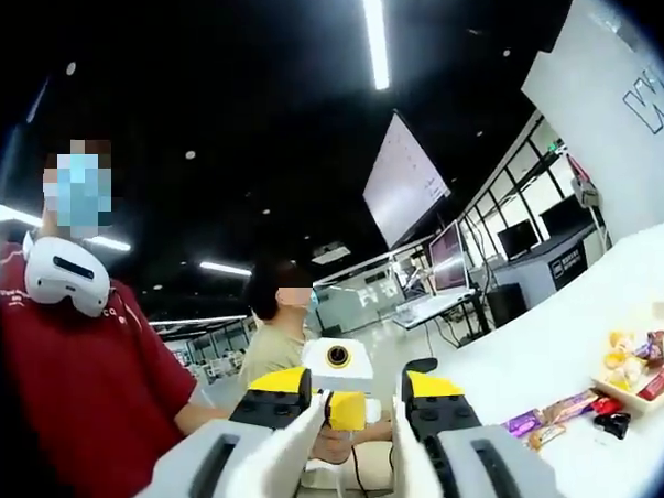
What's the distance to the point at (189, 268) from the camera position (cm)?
347.7
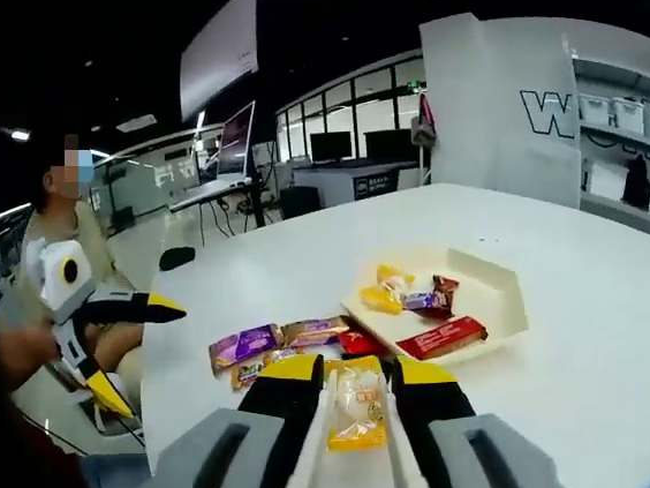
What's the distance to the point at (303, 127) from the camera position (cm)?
497.2
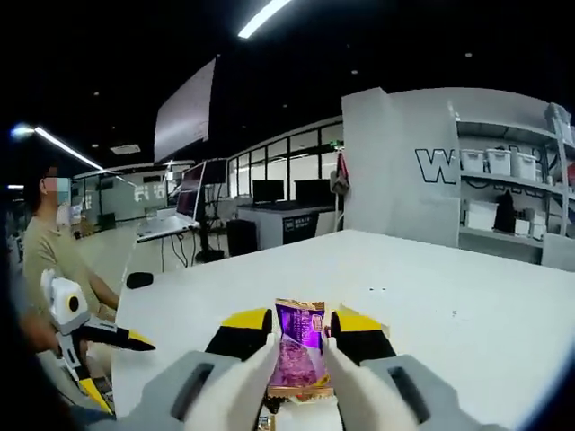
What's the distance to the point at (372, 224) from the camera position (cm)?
255.8
